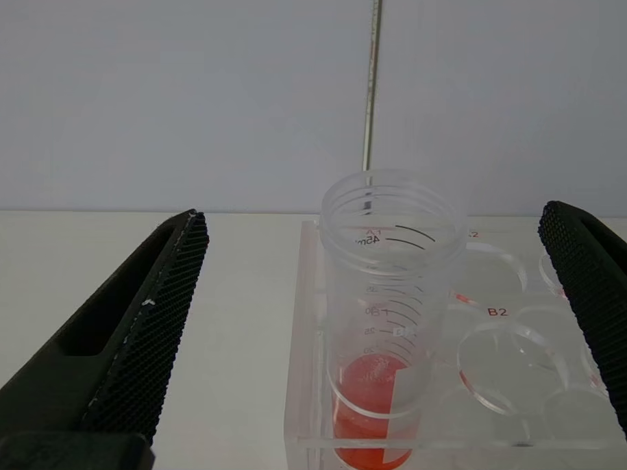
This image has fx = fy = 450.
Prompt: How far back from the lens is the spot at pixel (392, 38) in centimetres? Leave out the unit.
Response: 21.4

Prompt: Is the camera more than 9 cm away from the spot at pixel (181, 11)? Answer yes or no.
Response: Yes

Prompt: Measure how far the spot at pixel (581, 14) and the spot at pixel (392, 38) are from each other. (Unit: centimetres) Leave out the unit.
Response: 8.9

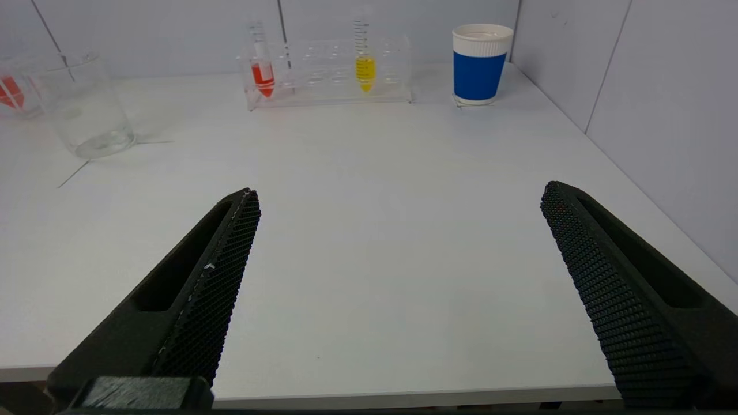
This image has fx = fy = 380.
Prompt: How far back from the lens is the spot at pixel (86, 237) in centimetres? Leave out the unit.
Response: 33.1

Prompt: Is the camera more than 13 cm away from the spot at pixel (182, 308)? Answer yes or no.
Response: No

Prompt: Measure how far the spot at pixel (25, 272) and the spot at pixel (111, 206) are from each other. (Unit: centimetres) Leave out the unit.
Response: 9.0

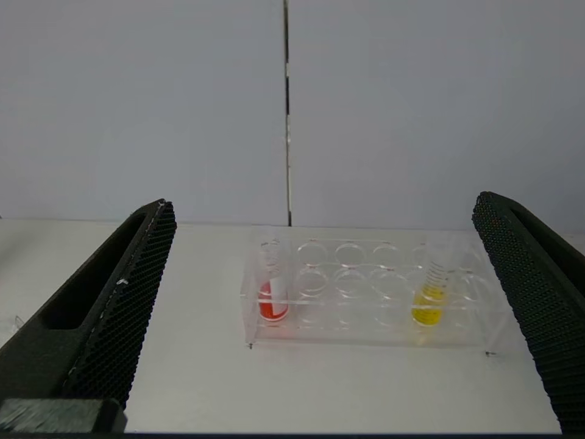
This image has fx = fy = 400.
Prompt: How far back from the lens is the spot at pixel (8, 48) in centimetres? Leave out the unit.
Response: 39.4

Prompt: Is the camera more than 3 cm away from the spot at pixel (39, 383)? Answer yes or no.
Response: Yes

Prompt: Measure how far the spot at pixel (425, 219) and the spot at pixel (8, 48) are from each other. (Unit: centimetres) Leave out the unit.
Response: 49.5

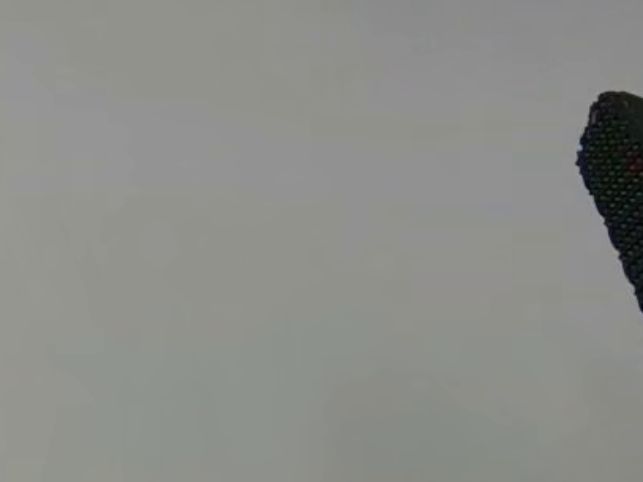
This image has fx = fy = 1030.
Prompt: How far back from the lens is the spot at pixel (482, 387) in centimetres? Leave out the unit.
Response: 28.4

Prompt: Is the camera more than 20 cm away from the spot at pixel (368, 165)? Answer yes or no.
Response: Yes

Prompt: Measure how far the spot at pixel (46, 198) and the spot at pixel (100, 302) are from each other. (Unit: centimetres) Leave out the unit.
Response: 5.1

